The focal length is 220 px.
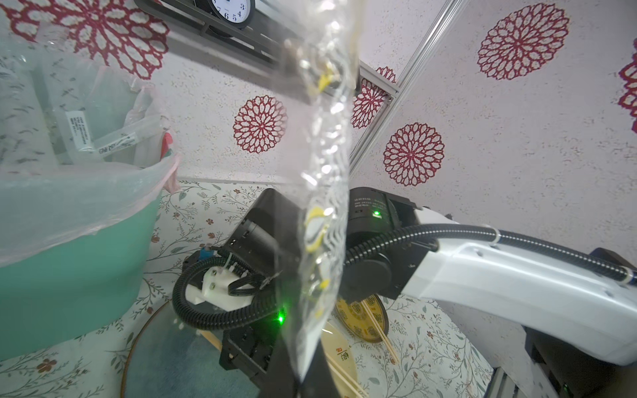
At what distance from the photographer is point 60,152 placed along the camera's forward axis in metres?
0.209

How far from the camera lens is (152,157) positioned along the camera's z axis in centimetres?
24.0

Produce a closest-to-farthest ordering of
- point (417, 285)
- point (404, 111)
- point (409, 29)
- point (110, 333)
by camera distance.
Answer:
point (417, 285), point (110, 333), point (409, 29), point (404, 111)

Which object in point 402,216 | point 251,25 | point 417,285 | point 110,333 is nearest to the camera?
point 417,285

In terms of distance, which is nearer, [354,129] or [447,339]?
[447,339]

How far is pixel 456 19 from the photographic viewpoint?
0.697 metres

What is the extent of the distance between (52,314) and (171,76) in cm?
40.2

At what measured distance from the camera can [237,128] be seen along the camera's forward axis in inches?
23.27

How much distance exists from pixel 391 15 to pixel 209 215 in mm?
691

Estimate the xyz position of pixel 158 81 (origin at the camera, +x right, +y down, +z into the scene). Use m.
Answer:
(-0.283, -0.213, 0.438)

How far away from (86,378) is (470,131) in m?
0.950

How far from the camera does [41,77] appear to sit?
0.219 metres

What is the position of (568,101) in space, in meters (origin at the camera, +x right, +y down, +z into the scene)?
(0.634, -0.213, 0.533)

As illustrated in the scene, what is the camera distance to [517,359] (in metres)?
0.592

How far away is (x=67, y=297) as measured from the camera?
0.735 feet

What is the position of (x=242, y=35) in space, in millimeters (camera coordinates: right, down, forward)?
(-97, -242, 357)

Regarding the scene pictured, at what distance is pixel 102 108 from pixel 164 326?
10.87 inches

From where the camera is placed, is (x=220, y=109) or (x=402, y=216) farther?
(x=220, y=109)

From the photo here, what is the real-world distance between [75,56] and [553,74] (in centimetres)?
92.8

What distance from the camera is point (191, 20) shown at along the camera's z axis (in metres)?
0.331

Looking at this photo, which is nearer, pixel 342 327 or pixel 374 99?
pixel 342 327

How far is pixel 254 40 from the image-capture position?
0.378 m

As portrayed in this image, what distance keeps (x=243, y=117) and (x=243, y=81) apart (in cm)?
8.3
